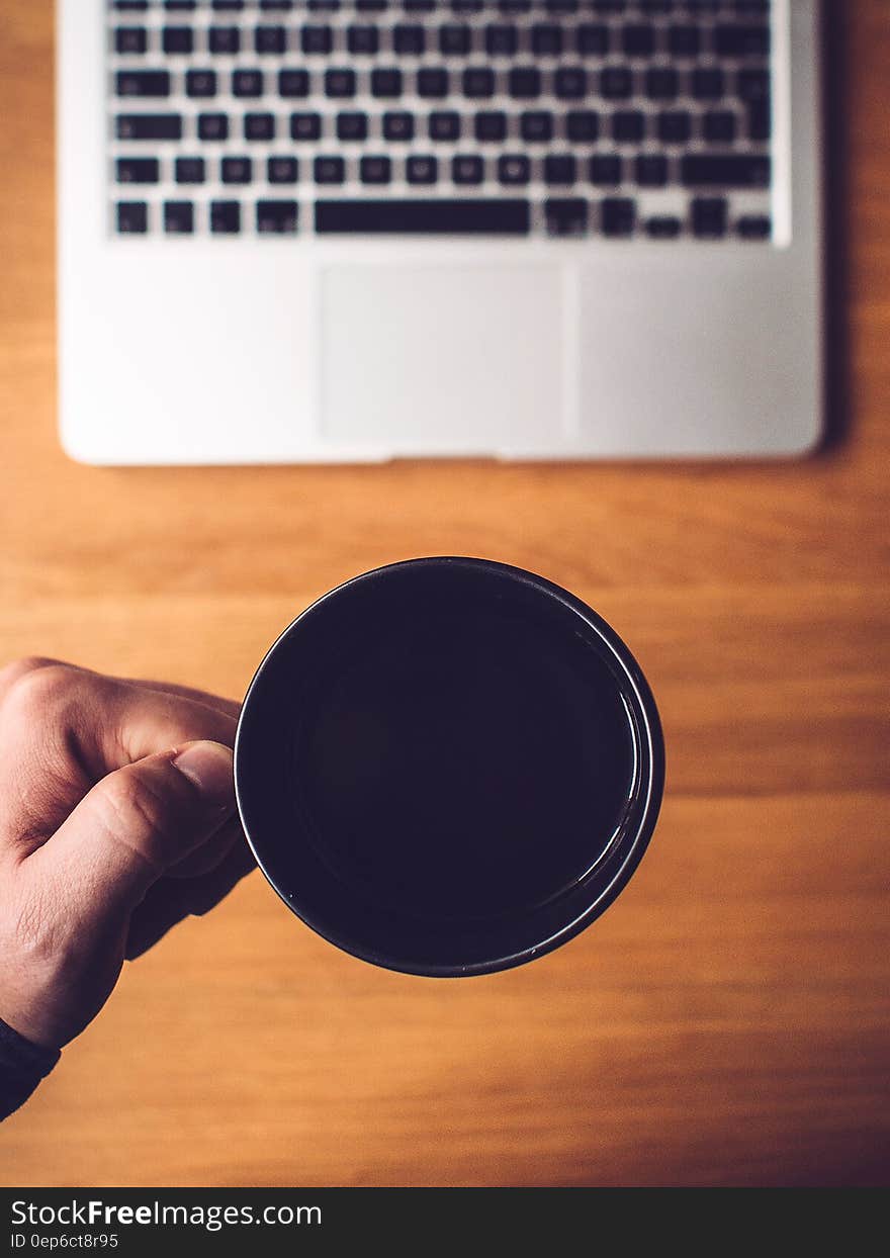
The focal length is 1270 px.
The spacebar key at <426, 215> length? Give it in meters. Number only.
0.083
